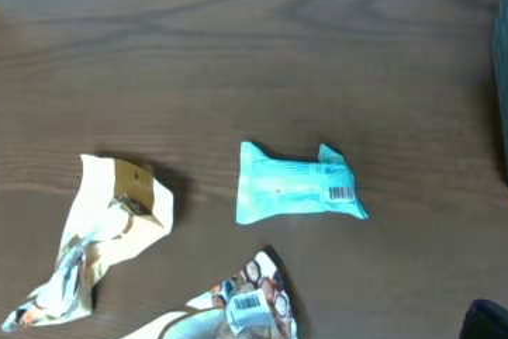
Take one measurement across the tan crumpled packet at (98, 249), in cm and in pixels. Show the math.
Physical size ≈ 18.2 cm
Edge pixels: (65, 323), (138, 164)
Apparent size = √((138 - 65)² + (323 - 164)²) = 175 px
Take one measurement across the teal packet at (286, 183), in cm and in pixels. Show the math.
Physical size ≈ 11.3 cm
Edge pixels: (238, 183), (355, 183)
Apparent size = 355 - 238 = 117 px
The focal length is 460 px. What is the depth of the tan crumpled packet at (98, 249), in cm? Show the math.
Depth = focal length · physical size / apparent size = 460 · 18.2 / 175 = 47.8 cm
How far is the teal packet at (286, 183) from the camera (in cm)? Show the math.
Depth = focal length · physical size / apparent size = 460 · 11.3 / 117 = 44.4 cm
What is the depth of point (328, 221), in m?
0.455
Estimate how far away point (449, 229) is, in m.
0.418
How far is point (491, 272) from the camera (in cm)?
39.4
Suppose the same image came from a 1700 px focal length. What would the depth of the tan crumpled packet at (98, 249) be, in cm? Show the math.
Depth = focal length · physical size / apparent size = 1700 · 18.2 / 175 = 176.8 cm
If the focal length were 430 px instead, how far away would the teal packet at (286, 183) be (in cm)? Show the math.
Depth = focal length · physical size / apparent size = 430 · 11.3 / 117 = 41.5 cm
